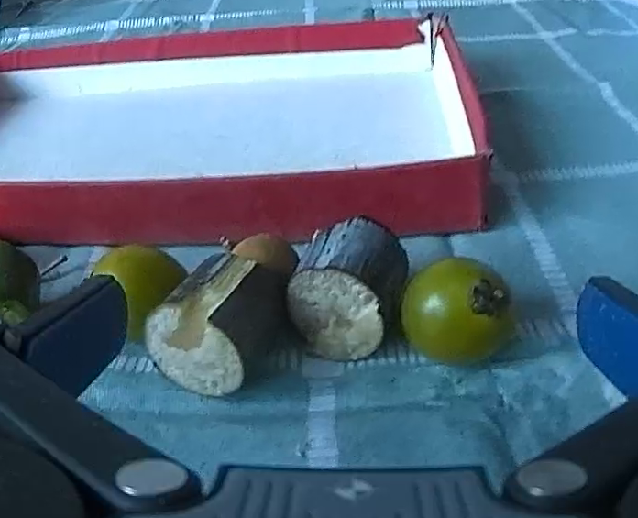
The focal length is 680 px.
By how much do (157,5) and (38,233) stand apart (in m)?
0.419

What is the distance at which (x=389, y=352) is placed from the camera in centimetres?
22.2

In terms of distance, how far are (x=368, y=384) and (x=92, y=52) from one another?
0.320 meters

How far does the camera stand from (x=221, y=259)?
0.715ft

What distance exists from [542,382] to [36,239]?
213 millimetres

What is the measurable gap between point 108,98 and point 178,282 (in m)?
0.239

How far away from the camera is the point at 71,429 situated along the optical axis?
0.231 feet

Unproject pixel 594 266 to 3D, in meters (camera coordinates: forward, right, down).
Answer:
(0.248, 0.105, 0.006)

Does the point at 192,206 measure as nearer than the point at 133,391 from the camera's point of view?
No

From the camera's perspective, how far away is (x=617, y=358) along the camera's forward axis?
0.376 feet

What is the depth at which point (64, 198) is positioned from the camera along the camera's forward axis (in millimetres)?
267

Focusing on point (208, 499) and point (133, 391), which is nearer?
point (208, 499)

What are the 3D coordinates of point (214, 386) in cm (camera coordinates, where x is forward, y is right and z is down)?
(20.5, -3.2, 3.9)

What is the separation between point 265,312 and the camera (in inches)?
8.28

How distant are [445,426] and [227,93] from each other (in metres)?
0.280

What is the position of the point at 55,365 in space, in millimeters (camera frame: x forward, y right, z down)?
(103, -42, 18)

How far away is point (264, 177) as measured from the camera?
0.842 ft

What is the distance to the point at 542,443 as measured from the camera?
0.182 metres

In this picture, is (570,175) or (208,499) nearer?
(208,499)

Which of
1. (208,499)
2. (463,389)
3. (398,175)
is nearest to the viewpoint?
(208,499)

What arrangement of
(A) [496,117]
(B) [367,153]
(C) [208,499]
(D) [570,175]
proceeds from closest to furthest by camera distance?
(C) [208,499] < (D) [570,175] < (B) [367,153] < (A) [496,117]

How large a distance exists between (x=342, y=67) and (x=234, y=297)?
0.830 ft

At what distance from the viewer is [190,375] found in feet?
0.678
